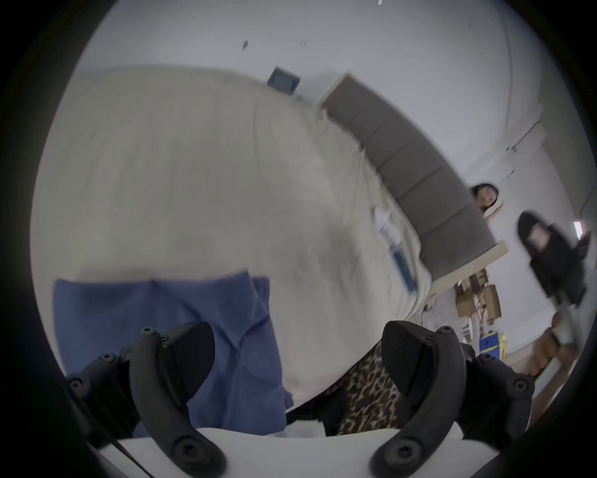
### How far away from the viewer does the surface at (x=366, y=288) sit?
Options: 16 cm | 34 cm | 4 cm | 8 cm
34 cm

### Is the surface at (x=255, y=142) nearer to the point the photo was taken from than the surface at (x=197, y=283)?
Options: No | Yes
No

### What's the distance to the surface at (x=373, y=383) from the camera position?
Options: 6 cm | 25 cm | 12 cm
25 cm

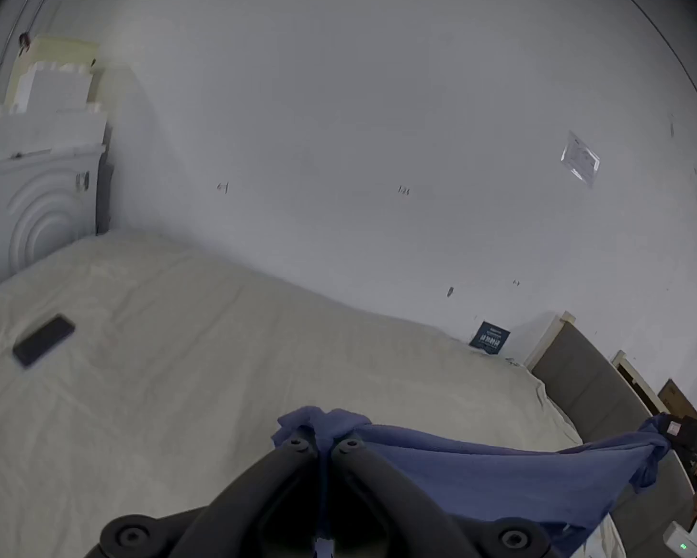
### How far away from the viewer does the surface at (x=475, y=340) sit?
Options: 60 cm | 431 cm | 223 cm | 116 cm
116 cm

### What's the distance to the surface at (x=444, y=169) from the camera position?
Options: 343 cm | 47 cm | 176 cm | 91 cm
91 cm

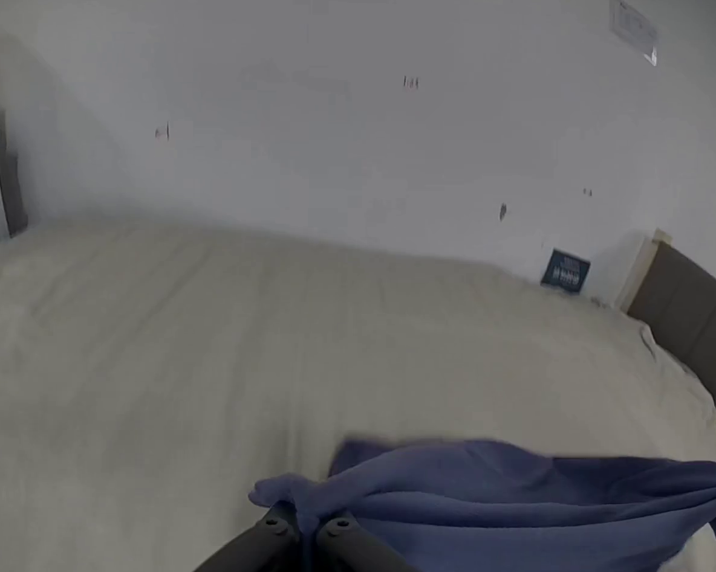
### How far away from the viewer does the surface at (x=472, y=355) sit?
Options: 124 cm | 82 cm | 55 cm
55 cm

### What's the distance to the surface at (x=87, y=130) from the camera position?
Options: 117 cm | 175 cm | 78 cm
78 cm

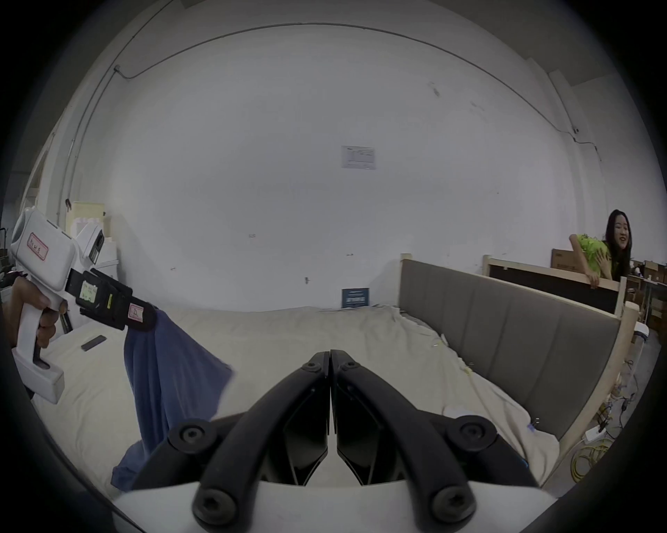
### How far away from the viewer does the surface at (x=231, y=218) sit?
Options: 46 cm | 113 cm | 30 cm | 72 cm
113 cm

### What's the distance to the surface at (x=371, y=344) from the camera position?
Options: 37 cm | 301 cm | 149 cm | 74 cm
74 cm

